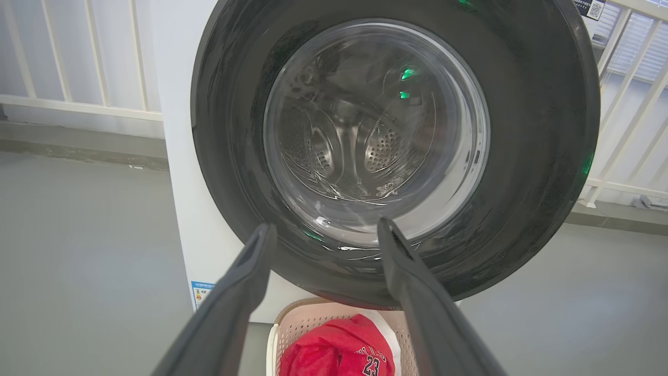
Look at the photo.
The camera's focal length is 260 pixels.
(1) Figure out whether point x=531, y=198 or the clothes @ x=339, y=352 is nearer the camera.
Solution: Looks like point x=531, y=198.
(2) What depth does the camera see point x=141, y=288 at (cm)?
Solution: Looks like 52.0 cm.
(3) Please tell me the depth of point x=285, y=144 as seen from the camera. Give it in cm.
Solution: Around 38.2 cm.
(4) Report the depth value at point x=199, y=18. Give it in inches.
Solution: Roughly 11.3 in from the viewpoint.
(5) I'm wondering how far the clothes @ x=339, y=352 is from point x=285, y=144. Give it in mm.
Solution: Just about 338 mm.
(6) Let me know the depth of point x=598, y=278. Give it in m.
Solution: Roughly 0.817 m.
